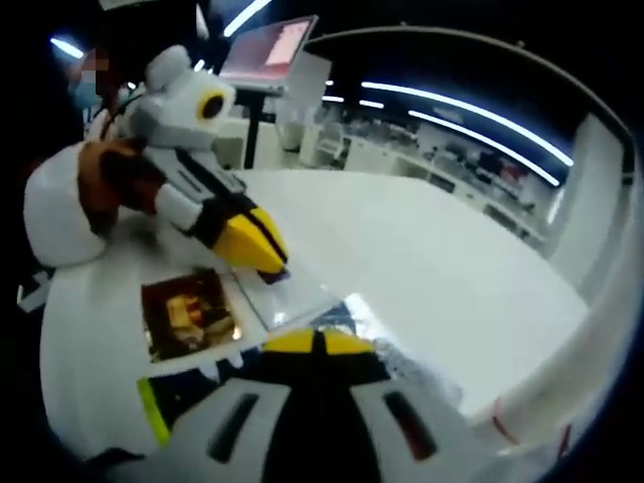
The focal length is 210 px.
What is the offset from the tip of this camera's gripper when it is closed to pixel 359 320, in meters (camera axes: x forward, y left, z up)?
(0.019, -0.018, -0.006)

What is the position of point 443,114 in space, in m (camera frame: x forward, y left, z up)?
(3.465, -2.706, 2.741)

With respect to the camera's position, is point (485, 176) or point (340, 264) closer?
point (340, 264)

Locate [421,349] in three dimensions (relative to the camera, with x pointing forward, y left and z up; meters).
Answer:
(0.132, -0.077, -0.085)

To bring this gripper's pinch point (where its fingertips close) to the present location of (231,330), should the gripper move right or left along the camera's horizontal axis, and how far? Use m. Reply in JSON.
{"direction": "left", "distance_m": 0.067}

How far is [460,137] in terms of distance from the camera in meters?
3.51

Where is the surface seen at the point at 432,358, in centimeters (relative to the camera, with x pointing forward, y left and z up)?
(12.5, -8.5, -9.2)

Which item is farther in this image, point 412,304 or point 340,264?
point 340,264

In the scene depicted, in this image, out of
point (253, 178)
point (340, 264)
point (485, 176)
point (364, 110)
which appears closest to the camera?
point (340, 264)

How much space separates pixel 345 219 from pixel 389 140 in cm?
458.9

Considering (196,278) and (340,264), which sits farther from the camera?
(340,264)

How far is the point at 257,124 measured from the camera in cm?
60.1

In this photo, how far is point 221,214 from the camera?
124 mm

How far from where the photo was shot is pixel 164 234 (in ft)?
0.57

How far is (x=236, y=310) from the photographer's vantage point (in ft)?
0.43

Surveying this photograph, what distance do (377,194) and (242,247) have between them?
1.249 feet

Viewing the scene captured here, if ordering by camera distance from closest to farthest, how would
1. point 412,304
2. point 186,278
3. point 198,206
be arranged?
point 198,206 < point 186,278 < point 412,304

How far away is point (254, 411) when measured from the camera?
45 millimetres

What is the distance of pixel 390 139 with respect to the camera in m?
4.07

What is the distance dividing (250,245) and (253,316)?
0.05 metres

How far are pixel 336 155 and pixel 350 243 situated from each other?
125.75 inches

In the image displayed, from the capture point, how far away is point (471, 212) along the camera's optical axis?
0.64 m

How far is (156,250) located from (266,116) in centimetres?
453.7

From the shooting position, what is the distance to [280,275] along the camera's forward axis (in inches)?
6.80

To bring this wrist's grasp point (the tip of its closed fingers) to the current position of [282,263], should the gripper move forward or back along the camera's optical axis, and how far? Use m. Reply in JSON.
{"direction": "forward", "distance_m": 0.023}

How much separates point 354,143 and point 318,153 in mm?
882

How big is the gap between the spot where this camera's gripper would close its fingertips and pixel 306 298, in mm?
38
